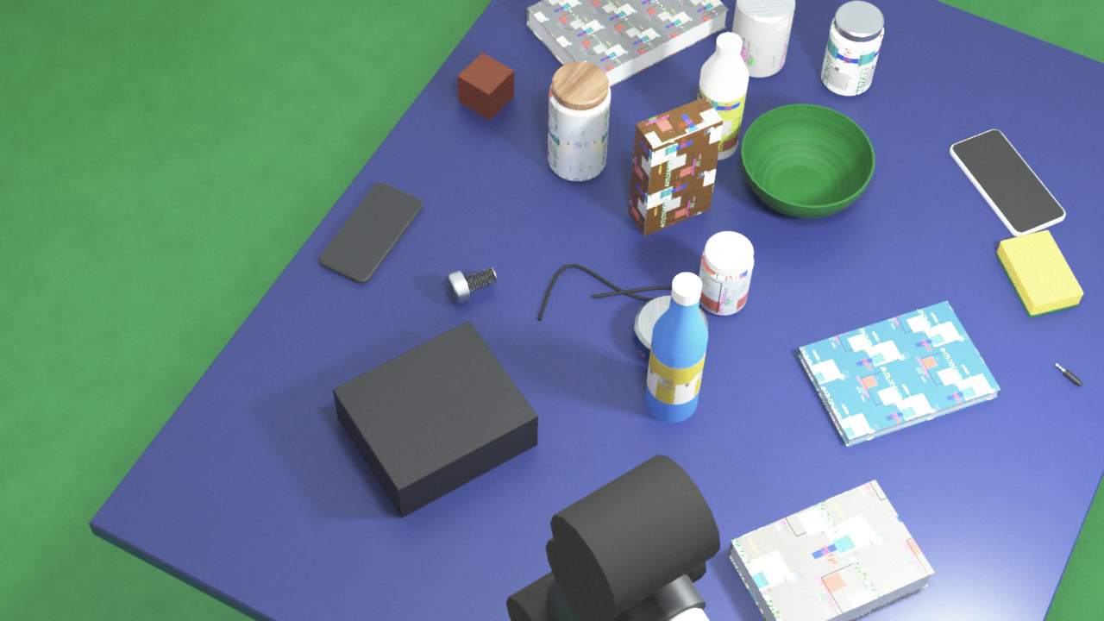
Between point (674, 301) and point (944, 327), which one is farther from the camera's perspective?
point (944, 327)

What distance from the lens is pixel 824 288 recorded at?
204.9 cm

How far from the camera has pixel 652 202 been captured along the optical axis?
2.036 m

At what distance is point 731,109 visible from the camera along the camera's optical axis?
207.9 centimetres

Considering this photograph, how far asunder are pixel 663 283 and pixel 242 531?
57.5 cm

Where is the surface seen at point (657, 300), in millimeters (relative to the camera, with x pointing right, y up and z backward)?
(123, 12, -1993)

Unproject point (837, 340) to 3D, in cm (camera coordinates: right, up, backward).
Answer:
(33.2, -3.5, -198.8)

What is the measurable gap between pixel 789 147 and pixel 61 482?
1309 mm

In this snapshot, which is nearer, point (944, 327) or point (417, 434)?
point (417, 434)

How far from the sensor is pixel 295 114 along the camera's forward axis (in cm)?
315.4

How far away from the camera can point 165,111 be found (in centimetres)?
315.3

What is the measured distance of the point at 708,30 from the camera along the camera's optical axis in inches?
89.28

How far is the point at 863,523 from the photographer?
1.835 meters

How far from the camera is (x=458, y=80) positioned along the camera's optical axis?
7.116 feet

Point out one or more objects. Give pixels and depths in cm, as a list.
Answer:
- jar (579,121): 203.2 cm
- can (763,34): 216.2 cm

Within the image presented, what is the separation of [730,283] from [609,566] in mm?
688

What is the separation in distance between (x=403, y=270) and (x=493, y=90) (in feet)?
0.882

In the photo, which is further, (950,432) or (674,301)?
(950,432)
